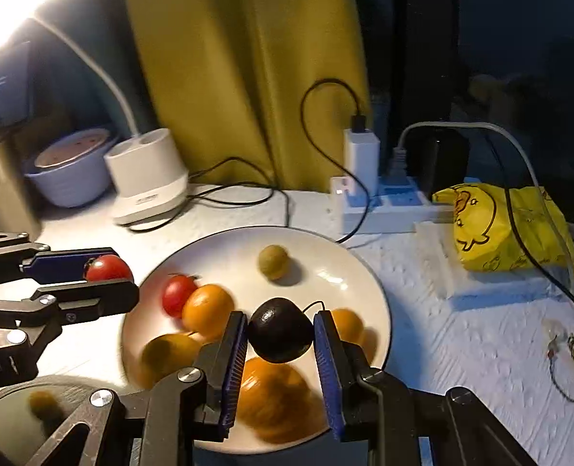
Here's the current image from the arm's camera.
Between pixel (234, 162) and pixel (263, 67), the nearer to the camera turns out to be pixel (263, 67).
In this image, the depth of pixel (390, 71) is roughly 30.4 cm.
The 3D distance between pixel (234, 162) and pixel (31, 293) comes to 29.4 cm.
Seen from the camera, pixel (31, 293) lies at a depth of 22.5 cm.
